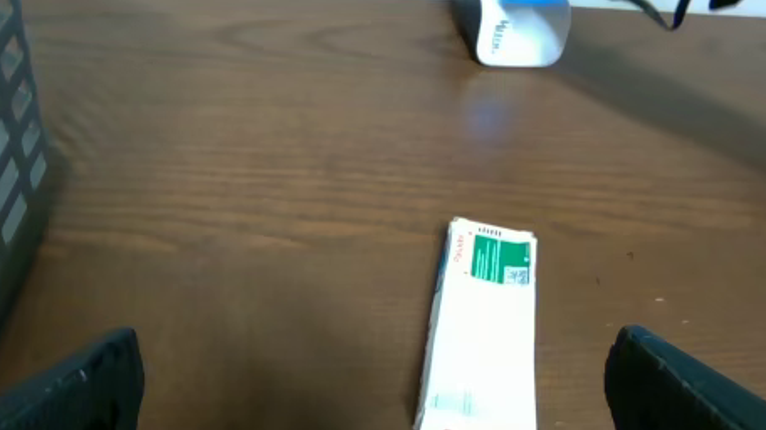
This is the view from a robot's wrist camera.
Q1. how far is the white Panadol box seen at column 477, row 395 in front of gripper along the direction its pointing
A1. Looks like 4.3 in.

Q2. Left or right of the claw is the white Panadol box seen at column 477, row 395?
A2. Right, as far as I can tell.

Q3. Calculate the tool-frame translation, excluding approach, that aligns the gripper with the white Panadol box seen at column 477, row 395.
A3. You'd move 1.9 in to the right and 5.4 in down.

